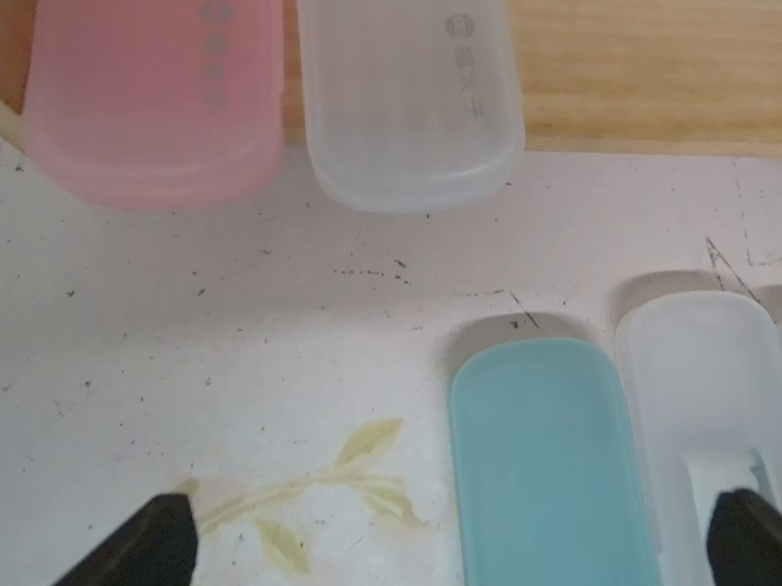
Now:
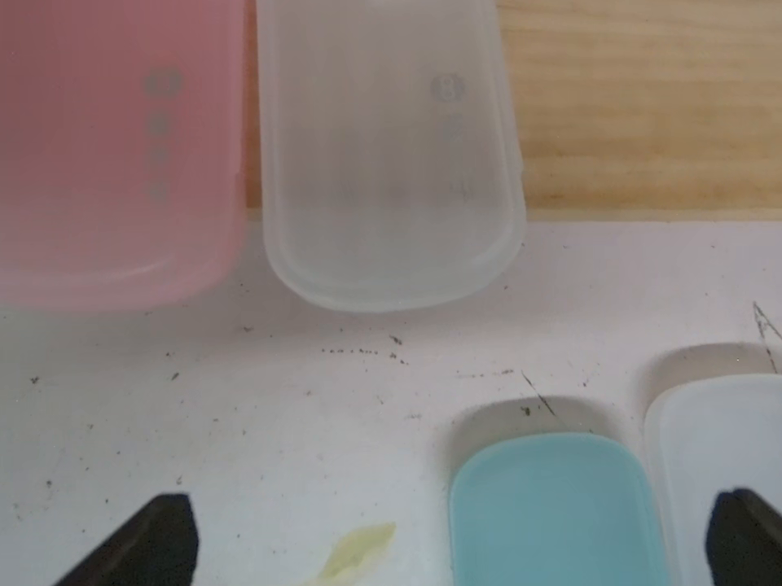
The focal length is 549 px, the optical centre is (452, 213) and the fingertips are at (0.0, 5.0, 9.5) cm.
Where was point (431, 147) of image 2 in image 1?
[446, 73]
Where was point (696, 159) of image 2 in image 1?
[662, 100]
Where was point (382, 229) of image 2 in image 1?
[405, 139]
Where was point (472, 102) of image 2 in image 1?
[479, 38]
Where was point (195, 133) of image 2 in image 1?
[244, 56]
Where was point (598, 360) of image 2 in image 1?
[576, 283]
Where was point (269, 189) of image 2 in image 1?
[310, 102]
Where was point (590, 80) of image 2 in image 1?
[574, 31]
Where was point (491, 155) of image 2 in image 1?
[496, 81]
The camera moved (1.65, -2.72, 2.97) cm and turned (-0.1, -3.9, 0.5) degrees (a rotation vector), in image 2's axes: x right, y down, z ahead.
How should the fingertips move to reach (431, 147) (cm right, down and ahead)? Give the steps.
In image 1: (446, 73)
Lens distortion: small, but non-square pixels can throw off triangulation
Depth: about 15.9 cm
Right of the camera = (x - centre x) * depth / focal length = (431 - 452) * 15.9 / 549 = -0.6 cm
Down from the camera = (y - centre y) * depth / focal length = (147 - 213) * 15.9 / 549 = -1.9 cm
Offset = (right, down, depth) - fingertips = (-0.6, -1.9, 15.9) - (0.0, 5.0, 9.5) = (-0.6, -6.9, 6.4) cm
Between the fingers? no
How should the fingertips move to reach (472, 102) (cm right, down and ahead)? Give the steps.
In image 1: (479, 38)
Lens distortion: small, but non-square pixels can throw off triangulation
Depth: about 16.3 cm
Right of the camera: about 0.6 cm
Down from the camera: about -3.1 cm
Offset = (right, down, depth) - fingertips = (0.6, -3.1, 16.3) - (0.0, 5.0, 9.5) = (0.6, -8.1, 6.8) cm
Between the fingers? no
